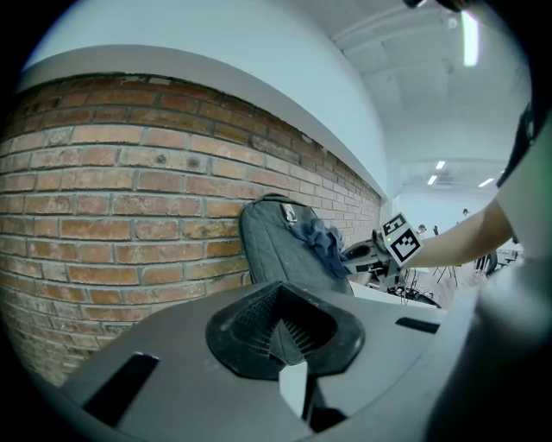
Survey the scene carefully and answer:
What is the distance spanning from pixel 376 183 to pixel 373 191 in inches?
20.94

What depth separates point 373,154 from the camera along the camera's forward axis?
91.4 centimetres

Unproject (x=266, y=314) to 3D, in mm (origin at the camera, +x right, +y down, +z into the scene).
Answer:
(-8, 72, 86)

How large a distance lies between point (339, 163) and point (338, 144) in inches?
10.82

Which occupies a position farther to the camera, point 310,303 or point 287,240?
point 287,240

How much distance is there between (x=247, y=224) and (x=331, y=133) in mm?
493

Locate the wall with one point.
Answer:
(103,199)

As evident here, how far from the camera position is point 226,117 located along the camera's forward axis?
1.071ft

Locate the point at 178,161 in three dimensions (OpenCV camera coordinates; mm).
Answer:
(-253, -148, 269)

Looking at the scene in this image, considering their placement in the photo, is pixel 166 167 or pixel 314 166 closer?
pixel 166 167

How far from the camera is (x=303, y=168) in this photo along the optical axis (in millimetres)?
558

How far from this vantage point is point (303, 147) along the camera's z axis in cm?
54.8

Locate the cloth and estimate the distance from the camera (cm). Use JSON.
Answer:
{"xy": [319, 242], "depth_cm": 32.1}

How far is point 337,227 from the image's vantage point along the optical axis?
0.81 m

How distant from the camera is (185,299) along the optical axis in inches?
11.57

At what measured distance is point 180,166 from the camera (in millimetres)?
274

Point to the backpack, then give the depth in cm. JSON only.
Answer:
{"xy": [277, 251], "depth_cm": 27.7}

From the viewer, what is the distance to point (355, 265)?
9.88 inches

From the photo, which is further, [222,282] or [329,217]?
[329,217]

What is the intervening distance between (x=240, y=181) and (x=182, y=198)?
0.564 feet
